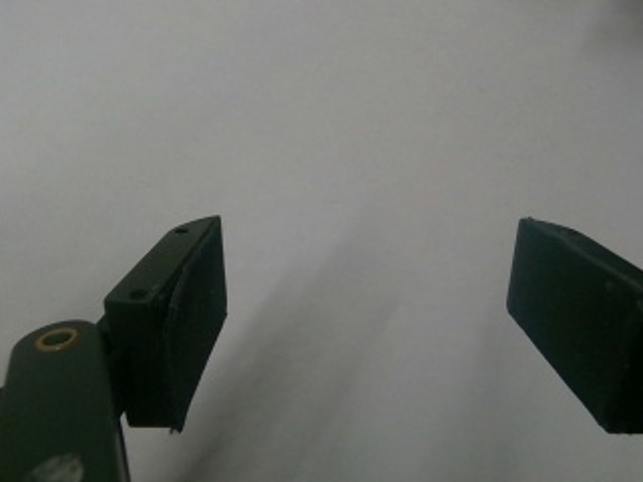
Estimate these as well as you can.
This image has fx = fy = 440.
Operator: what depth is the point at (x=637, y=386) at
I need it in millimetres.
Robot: 70 millimetres
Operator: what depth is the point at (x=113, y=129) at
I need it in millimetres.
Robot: 158 millimetres
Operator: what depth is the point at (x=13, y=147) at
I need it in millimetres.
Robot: 148 millimetres
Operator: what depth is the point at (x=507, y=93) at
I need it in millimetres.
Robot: 202 millimetres
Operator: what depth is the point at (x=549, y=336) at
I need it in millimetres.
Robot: 88 millimetres
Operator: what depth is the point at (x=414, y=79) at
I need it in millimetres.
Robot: 197 millimetres
